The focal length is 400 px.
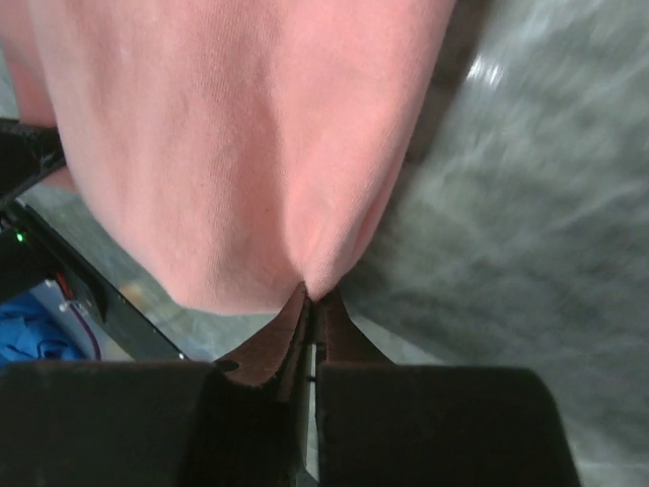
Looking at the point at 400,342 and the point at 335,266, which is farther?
the point at 400,342

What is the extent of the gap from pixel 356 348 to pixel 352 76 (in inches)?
2.39

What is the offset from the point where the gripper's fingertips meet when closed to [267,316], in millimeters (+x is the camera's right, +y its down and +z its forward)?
(-27, 18, 46)

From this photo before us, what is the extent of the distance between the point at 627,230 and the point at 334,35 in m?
0.074

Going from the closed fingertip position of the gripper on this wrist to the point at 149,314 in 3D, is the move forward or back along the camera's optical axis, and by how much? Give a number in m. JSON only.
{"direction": "forward", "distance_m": 0.175}

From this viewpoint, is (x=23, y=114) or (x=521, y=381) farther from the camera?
(x=23, y=114)

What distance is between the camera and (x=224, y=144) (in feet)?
0.378

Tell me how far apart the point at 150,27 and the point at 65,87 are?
0.059 meters

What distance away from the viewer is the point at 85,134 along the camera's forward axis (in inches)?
5.87

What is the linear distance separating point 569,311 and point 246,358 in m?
0.078

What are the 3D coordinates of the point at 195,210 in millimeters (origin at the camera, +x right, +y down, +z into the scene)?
(-45, -10, 130)

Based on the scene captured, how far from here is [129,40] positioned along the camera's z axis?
0.384ft

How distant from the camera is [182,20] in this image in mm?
102

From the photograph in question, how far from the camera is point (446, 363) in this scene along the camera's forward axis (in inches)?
5.29

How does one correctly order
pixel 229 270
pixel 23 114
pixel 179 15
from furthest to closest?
pixel 23 114, pixel 229 270, pixel 179 15

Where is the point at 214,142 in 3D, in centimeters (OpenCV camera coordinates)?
(-3.4, -2.9, 11.6)

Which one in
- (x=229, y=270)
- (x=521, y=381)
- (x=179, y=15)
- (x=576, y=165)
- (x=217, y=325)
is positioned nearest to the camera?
(x=521, y=381)

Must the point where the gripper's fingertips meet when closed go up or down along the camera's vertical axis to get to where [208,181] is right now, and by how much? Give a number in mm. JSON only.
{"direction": "up", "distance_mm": 37}

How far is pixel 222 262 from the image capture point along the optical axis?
0.134 metres

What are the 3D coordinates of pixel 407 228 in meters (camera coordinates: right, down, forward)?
(0.021, -0.004, 0.114)

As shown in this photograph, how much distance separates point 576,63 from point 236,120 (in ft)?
0.266

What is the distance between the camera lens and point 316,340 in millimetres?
91

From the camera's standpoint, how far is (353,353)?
8.2cm

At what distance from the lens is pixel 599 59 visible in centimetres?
6.9

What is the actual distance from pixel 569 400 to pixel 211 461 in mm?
111

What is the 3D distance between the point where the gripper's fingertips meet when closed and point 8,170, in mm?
151

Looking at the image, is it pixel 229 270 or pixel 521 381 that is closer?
pixel 521 381
